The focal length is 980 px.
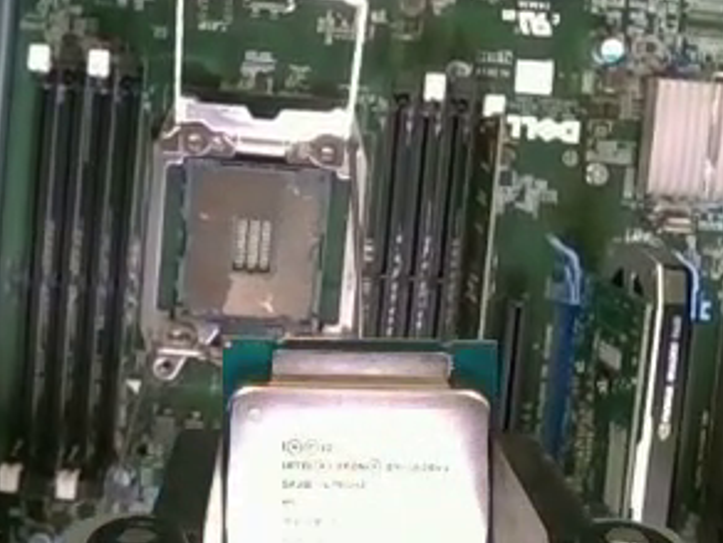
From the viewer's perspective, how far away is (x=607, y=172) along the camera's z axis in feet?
1.168

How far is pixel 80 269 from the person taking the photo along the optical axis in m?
0.343

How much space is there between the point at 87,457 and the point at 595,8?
241mm

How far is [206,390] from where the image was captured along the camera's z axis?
0.356 meters

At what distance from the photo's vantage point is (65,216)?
340mm

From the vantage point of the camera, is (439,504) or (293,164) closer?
(439,504)

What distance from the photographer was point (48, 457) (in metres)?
0.348

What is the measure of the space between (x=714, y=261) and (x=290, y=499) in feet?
0.822

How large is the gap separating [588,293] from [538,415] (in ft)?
0.179

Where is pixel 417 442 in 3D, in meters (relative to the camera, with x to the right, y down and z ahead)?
(0.008, 0.027, 0.160)

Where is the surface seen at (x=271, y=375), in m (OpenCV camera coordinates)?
(-0.015, 0.017, 0.161)

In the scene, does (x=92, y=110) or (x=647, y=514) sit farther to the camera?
(x=92, y=110)

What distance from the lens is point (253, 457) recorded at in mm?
158

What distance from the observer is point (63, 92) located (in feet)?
1.080

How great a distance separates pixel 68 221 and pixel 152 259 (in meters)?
0.033

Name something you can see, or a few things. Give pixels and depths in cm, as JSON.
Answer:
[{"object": "metal-framed socket", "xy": [261, 239], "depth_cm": 34.7}, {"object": "silver heatsink", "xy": [709, 145], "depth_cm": 34.8}, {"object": "cpu", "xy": [357, 509], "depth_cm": 16.0}]

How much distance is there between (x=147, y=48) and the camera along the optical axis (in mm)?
335

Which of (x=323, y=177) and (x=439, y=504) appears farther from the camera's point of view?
(x=323, y=177)
